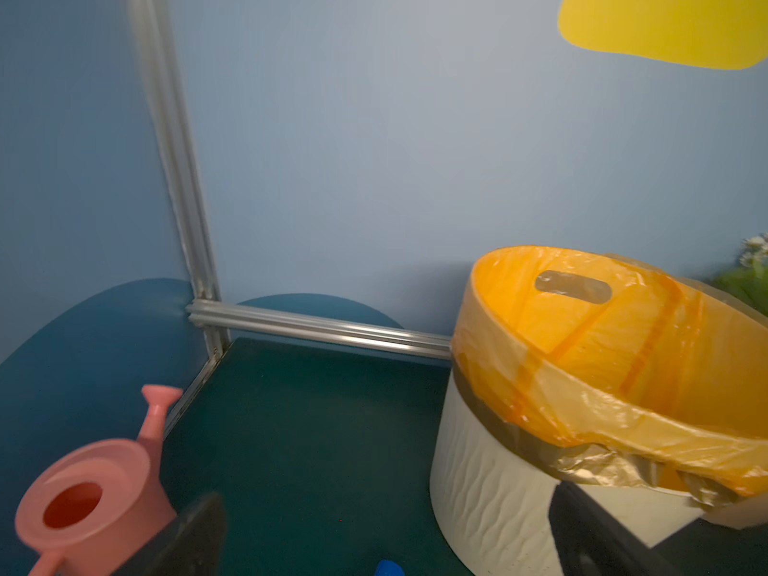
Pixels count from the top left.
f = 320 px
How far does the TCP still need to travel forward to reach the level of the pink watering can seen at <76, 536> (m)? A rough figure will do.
0.10 m
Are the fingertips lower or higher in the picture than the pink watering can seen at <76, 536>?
higher
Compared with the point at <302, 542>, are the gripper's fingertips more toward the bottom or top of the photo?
top
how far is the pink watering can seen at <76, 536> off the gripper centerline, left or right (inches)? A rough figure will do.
10 in left
